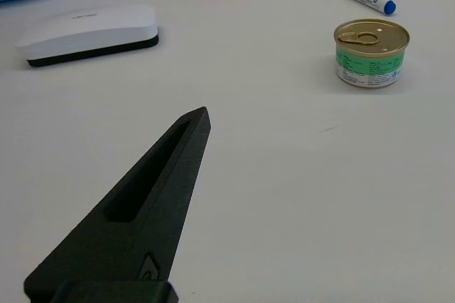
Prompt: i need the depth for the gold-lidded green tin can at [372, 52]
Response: 328 millimeters

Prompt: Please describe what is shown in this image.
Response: The image shows a white surface holding a small tin with a gold pull-tab lid and a green and white label, a white object with a black base resembling a whiteboard eraser, and part of a blue-ended marker, with a black gripper finger in the foreground.

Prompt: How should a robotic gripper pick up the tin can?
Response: It should grasp the can firmly around its sides, keeping clear of the pull tab on the lid.

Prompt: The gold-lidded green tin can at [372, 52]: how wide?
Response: 67 millimeters

